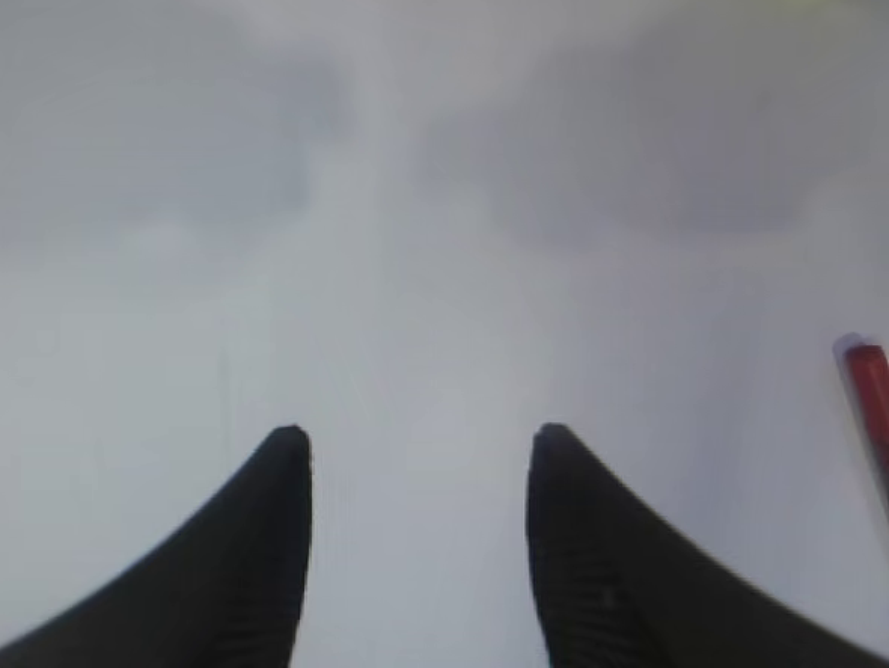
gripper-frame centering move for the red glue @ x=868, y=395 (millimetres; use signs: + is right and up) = 156, -56
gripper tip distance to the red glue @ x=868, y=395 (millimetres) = 208
